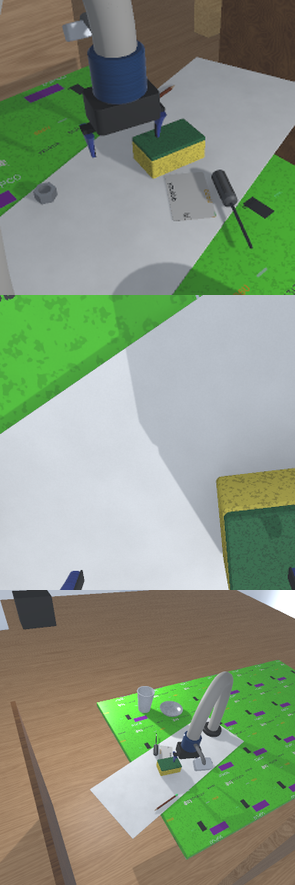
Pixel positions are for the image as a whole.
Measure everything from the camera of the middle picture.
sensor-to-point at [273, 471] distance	166 millimetres
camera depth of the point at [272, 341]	145 millimetres
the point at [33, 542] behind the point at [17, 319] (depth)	45 millimetres
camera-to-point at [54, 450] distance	175 millimetres
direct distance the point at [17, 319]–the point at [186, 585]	167 millimetres
